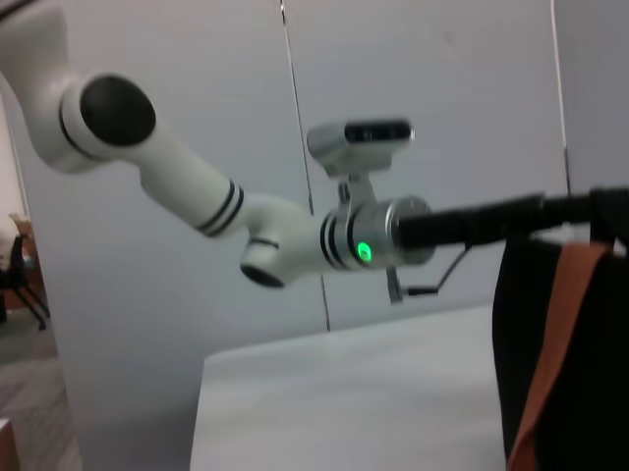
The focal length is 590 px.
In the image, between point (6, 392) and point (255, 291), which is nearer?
point (255, 291)

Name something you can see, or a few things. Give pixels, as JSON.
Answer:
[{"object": "bag", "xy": [536, 325]}]

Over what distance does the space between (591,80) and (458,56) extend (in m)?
0.198

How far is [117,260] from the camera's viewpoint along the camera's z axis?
851 mm

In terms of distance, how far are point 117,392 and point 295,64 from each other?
0.542 meters

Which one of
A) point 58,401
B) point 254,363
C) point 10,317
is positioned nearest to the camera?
point 254,363

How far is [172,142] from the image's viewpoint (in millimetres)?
512

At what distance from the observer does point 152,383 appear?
34.47 inches

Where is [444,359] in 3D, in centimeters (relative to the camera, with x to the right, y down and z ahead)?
(14.7, 14.6, 71.1)

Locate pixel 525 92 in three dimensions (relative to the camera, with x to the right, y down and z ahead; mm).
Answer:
(316, -224, 930)

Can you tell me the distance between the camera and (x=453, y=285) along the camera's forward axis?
3.088ft

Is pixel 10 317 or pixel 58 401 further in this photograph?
pixel 10 317

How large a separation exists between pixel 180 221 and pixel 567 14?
0.657 metres

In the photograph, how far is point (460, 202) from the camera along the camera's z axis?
931 mm

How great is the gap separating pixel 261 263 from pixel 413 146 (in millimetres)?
431

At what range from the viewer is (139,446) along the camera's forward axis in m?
0.881

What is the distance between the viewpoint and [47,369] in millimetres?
2702

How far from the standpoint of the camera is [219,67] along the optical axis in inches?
33.41
